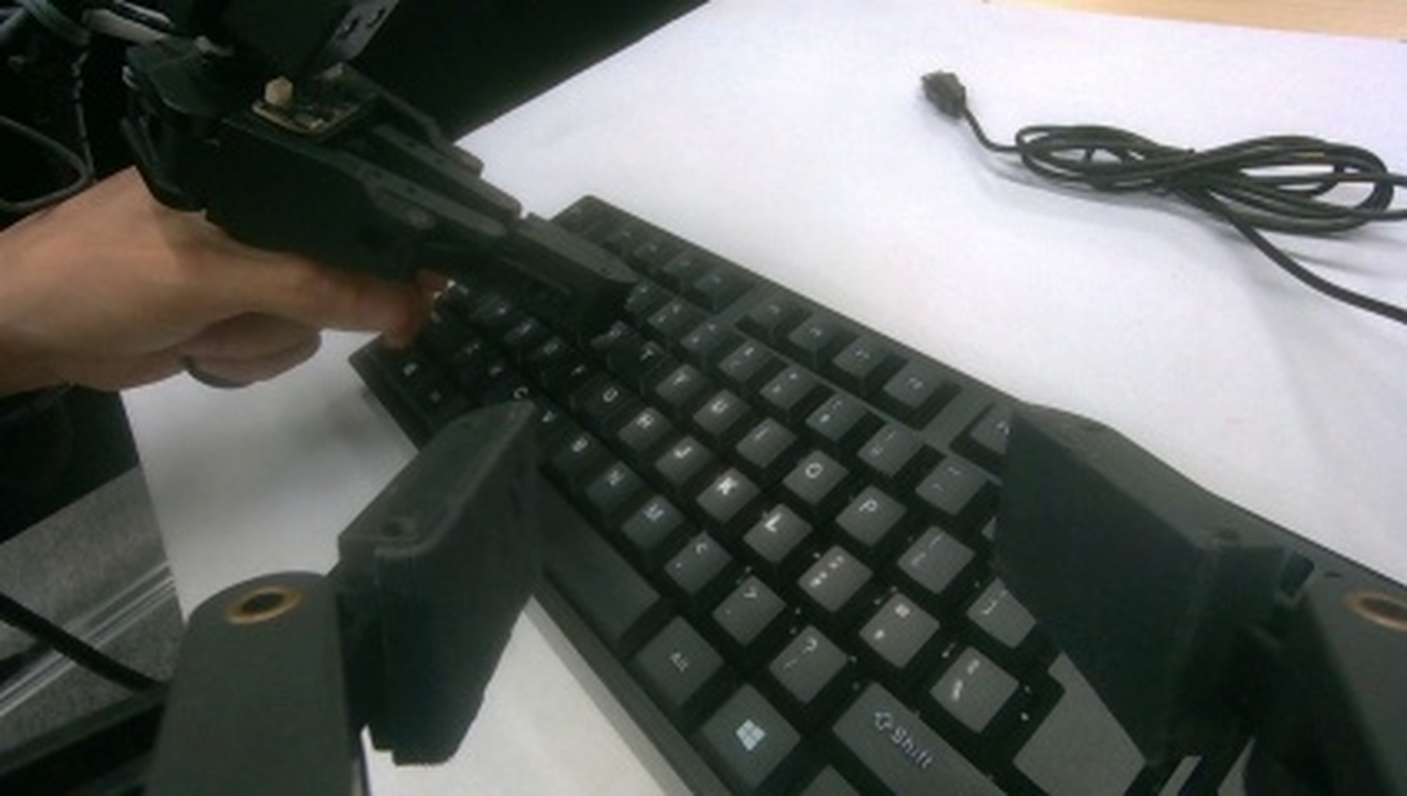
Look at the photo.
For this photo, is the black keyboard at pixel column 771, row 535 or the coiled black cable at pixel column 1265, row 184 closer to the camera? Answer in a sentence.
Checking the black keyboard at pixel column 771, row 535 against the coiled black cable at pixel column 1265, row 184, the one with less depth is the black keyboard.
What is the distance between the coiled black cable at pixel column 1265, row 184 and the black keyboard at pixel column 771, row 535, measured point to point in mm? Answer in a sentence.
The 3D distance between the coiled black cable at pixel column 1265, row 184 and the black keyboard at pixel column 771, row 535 comes to 213 mm.
